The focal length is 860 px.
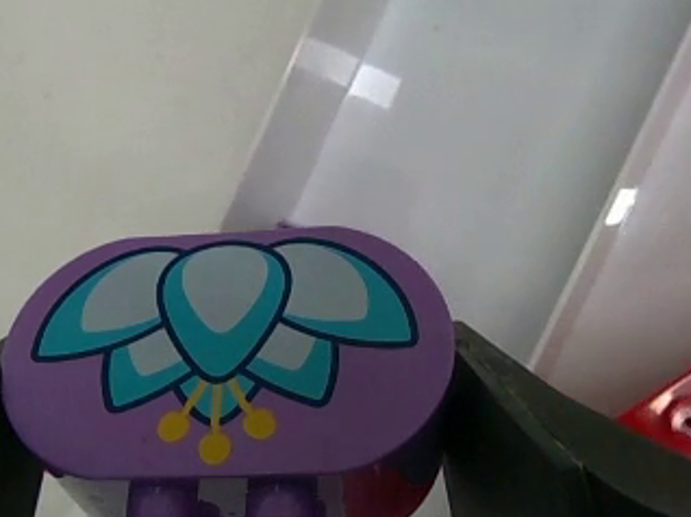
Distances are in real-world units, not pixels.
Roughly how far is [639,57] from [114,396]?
15.7 centimetres

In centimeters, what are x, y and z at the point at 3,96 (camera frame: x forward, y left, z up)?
(28.4, 11.7, 5.5)

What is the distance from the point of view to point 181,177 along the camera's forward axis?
10.10 inches

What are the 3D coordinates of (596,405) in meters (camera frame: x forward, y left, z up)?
(0.208, -0.059, -0.034)

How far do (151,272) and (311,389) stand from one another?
0.032m

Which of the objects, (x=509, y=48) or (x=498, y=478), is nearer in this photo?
(x=498, y=478)

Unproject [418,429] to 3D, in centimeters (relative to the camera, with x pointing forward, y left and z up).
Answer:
(10.8, -0.9, -2.1)

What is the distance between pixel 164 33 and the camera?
263mm

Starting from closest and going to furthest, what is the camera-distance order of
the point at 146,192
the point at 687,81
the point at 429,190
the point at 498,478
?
the point at 498,478 < the point at 687,81 < the point at 429,190 < the point at 146,192

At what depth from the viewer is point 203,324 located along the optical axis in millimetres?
117

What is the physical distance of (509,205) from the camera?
0.718ft

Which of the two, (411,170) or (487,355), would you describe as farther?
(411,170)

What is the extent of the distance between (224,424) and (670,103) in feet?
0.443

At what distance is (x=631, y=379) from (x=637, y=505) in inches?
5.49

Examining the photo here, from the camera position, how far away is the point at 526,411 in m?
0.102

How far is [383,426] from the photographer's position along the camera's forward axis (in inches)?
4.24

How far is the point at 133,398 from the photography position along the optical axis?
0.110 metres

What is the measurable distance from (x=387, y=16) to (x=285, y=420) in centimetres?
15.4

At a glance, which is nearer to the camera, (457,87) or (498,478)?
(498,478)

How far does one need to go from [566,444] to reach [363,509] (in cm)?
3.5

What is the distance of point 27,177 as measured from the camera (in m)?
0.277

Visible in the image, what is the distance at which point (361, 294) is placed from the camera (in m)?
0.121

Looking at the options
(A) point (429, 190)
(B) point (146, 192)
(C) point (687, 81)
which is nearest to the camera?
(C) point (687, 81)
